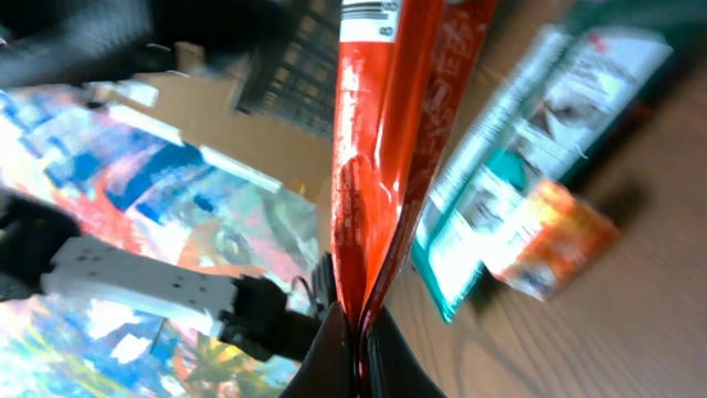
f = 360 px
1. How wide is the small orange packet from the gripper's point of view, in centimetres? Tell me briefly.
Roughly 7.4 cm.
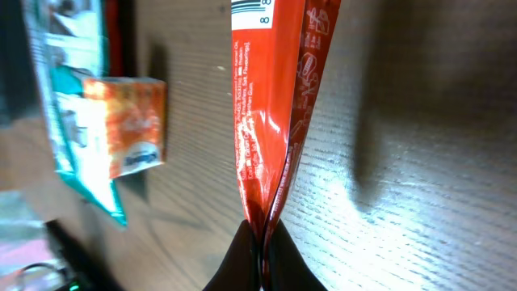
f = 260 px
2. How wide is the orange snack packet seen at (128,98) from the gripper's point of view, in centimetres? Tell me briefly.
Roughly 4.8 cm.
